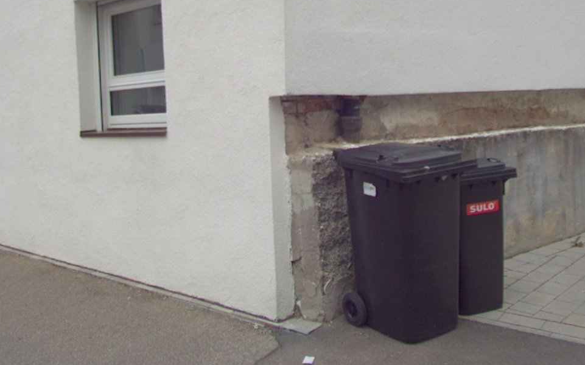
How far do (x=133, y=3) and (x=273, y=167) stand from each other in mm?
2110

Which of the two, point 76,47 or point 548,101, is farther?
point 548,101

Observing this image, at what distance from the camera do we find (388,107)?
14.4ft

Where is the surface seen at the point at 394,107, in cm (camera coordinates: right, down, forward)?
(73, -53, 441)

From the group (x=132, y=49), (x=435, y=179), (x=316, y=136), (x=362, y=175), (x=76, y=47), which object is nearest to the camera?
(x=435, y=179)

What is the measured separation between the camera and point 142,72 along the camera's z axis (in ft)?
16.0

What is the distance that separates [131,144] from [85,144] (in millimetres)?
614

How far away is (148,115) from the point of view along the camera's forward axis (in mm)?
5599

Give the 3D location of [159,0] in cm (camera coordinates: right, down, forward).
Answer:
(-106, -141, 465)

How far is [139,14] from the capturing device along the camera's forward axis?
556 centimetres

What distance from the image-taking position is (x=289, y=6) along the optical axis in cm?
359

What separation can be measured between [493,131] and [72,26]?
353 centimetres

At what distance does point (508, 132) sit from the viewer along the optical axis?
4.86 m

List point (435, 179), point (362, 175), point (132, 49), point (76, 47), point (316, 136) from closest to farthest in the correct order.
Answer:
point (435, 179) → point (362, 175) → point (316, 136) → point (76, 47) → point (132, 49)

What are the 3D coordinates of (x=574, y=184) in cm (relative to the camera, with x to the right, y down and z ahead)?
(262, -1, 594)

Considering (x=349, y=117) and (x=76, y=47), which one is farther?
(x=76, y=47)

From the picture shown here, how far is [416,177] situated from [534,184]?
263 centimetres

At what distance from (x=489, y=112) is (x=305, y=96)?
1955 millimetres

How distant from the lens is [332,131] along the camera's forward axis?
162 inches

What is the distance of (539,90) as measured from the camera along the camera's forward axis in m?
5.49

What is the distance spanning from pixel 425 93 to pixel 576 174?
6.86 ft

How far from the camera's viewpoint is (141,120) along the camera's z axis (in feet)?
16.1

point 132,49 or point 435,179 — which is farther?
point 132,49
